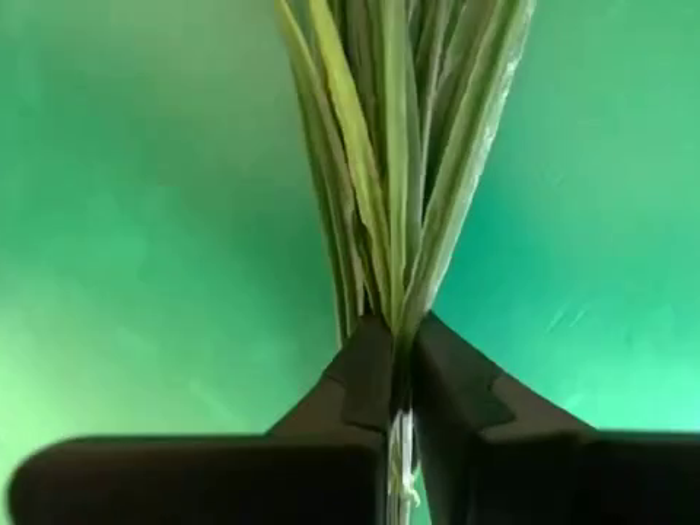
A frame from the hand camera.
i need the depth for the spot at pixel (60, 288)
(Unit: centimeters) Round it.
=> 13cm.
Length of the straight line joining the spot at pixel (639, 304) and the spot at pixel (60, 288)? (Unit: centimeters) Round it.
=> Around 15cm, point to point.
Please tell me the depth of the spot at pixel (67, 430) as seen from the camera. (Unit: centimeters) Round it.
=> It's 15cm away.
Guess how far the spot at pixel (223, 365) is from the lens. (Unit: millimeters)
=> Roughly 130mm.
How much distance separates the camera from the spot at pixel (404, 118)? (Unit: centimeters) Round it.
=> 10cm, roughly.
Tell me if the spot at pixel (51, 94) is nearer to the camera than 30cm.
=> yes
